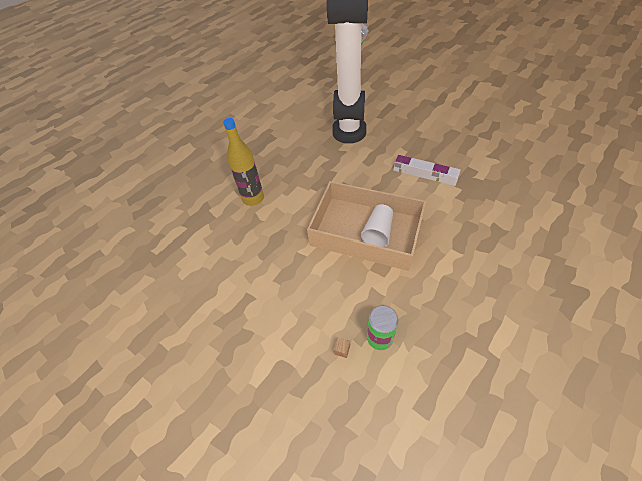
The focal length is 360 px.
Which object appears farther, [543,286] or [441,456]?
[543,286]

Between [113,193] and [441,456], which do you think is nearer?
[441,456]

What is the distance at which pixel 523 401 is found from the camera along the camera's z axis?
797mm

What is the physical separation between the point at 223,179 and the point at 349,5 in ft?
2.192

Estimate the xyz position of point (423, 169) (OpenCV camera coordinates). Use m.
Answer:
(0.338, -0.232, 1.185)

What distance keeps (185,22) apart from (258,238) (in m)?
1.661

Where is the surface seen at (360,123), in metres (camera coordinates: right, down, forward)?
(0.149, -0.438, 1.353)

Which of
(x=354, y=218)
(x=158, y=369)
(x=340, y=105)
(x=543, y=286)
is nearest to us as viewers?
(x=158, y=369)

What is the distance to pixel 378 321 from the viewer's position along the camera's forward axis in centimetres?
79.9

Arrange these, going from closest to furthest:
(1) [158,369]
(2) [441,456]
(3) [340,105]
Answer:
(2) [441,456], (1) [158,369], (3) [340,105]

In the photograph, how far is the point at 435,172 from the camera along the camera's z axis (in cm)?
117.4

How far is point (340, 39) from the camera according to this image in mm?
1038

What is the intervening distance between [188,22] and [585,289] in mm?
2277

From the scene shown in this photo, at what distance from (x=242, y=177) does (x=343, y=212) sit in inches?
12.99

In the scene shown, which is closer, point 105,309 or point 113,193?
point 105,309

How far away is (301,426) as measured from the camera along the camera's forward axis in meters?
0.796

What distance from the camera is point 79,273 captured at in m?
1.078

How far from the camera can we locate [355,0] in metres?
0.931

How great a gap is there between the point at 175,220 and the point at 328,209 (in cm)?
50.1

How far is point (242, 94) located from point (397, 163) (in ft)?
2.639

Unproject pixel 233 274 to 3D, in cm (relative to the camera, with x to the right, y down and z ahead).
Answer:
(-25.3, 9.7, 104.1)

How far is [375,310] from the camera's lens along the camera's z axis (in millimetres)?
815

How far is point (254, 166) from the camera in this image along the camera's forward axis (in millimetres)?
1091
